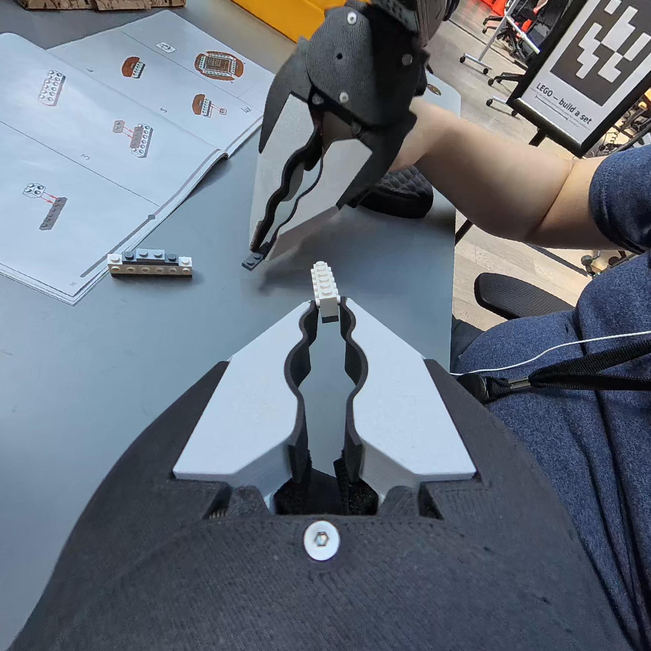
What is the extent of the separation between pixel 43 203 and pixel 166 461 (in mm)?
238

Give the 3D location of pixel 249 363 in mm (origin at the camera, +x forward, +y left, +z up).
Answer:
(95, 24, -12)

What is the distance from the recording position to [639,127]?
2469 millimetres

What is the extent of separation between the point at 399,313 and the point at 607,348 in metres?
0.158

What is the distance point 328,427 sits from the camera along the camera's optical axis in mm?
203

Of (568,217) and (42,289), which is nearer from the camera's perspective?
(42,289)

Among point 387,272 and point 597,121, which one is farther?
point 597,121

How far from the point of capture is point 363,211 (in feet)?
1.084

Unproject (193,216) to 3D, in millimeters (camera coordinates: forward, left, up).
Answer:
(247, 106, 88)

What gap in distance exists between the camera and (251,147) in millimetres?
316

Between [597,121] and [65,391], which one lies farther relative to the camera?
[597,121]

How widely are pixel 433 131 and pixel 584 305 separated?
0.208 m

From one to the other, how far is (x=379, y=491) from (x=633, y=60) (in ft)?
3.295

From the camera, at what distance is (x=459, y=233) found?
1.056 metres

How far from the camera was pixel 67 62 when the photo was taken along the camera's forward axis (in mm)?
278

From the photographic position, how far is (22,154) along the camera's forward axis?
0.722 ft

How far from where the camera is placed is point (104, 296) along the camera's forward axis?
0.194 metres
